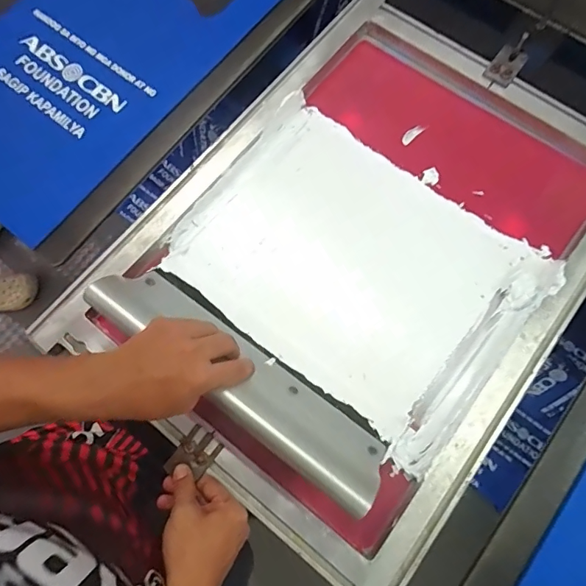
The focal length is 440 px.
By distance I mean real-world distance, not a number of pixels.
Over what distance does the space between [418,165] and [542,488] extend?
1.372 feet

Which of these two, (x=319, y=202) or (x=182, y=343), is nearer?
(x=182, y=343)

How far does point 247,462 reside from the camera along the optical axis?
467mm

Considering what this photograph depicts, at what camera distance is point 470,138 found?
60.1 cm

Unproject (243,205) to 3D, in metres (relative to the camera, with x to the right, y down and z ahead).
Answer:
(-0.065, -0.115, 0.578)

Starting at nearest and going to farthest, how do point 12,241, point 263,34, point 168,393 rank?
point 168,393 < point 263,34 < point 12,241

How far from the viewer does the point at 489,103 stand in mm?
604

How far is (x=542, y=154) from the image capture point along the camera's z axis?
1.934ft

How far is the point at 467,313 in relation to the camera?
541 millimetres

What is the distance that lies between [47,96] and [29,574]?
25.07 inches

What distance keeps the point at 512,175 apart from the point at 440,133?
111mm

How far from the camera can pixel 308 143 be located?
0.603 meters

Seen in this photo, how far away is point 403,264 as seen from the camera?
0.569 metres

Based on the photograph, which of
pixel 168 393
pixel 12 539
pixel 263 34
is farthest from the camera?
pixel 263 34

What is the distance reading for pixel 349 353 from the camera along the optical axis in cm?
53.9

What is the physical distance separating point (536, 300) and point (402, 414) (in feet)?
0.694

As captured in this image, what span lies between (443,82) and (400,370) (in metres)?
0.410

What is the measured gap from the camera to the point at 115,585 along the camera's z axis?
1.006 ft

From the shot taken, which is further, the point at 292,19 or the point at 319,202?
the point at 292,19

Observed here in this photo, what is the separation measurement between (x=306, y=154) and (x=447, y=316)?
28.4cm

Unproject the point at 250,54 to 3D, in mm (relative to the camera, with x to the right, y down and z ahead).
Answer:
(-64, -358, 662)

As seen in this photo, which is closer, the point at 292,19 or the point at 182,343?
the point at 182,343

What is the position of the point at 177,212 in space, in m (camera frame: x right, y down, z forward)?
(-0.145, -0.101, 0.554)
